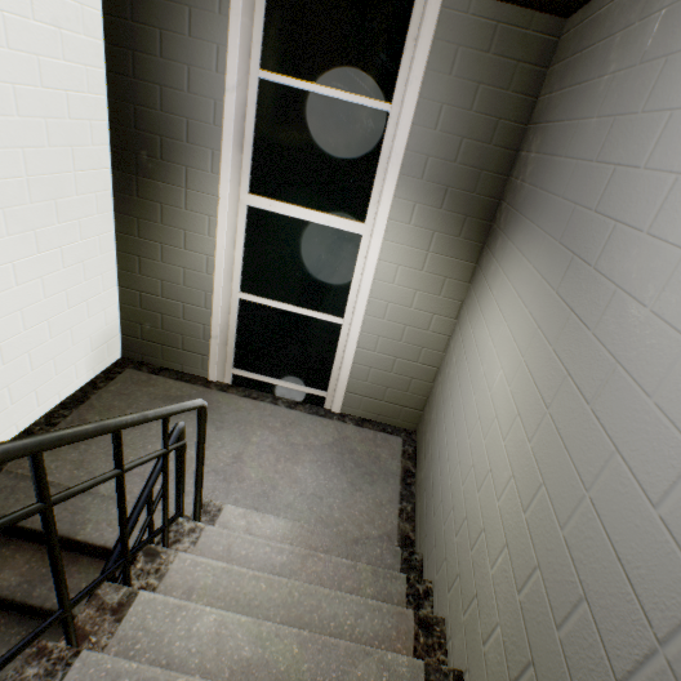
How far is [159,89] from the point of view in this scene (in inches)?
122

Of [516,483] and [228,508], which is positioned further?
[228,508]

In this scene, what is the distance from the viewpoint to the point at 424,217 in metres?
3.16

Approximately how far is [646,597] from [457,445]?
169 centimetres

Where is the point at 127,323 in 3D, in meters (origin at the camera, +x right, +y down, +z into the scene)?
(-2.00, -0.16, 4.05)

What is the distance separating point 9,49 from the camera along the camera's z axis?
241 cm

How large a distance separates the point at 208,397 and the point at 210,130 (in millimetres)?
2238

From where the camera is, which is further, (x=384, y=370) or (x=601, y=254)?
(x=384, y=370)

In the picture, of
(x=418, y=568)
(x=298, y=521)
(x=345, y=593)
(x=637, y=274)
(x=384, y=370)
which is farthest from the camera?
(x=384, y=370)

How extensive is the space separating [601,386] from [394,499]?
7.79ft

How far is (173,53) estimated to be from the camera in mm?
2984

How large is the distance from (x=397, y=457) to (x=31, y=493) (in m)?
2.65

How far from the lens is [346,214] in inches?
135

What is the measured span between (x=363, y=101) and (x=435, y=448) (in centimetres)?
262

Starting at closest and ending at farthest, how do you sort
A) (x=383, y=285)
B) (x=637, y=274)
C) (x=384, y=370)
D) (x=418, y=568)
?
(x=637, y=274) → (x=418, y=568) → (x=383, y=285) → (x=384, y=370)

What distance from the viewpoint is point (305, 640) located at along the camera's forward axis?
1636 millimetres

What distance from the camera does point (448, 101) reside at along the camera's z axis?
9.19ft

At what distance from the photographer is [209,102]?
10.1 feet

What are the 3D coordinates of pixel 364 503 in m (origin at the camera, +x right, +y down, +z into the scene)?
(0.19, 1.26, 3.16)

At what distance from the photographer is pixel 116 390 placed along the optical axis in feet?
12.4

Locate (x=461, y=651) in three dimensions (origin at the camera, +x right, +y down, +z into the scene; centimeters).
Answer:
(51, 131, 169)

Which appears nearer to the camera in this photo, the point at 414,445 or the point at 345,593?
the point at 345,593

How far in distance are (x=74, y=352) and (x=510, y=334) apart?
11.1 ft
